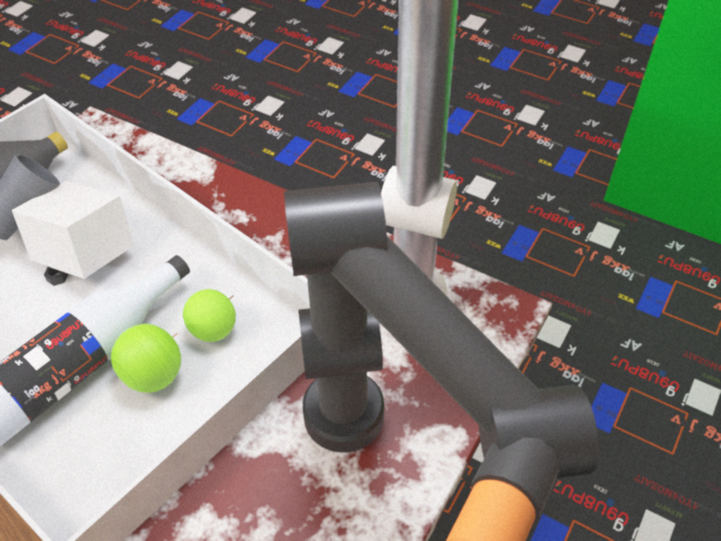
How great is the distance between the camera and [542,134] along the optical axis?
215.1 centimetres

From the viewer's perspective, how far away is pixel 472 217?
195.9 cm

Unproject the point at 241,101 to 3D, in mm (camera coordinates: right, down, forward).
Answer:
(-339, -481, 2252)

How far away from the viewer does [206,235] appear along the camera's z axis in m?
1.086

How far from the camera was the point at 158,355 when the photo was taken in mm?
898

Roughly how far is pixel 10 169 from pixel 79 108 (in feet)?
4.268

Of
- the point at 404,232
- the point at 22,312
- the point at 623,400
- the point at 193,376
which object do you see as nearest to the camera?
the point at 404,232

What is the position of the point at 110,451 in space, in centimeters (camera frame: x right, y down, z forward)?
(-28.4, 20.6, 89.9)

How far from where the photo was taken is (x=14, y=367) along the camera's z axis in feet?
2.894

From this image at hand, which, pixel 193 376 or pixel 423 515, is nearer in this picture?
pixel 423 515

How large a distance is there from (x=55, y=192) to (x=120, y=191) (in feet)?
0.421

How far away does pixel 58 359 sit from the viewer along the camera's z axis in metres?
0.898

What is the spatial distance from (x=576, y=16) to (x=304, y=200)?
214.2 cm

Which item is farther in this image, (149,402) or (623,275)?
(623,275)

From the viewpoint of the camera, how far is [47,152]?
1140mm

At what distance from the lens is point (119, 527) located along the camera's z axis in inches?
32.17

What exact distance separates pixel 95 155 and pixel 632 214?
1.321 meters

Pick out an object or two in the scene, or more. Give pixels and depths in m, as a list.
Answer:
- box [74, 228]: 0.974 m
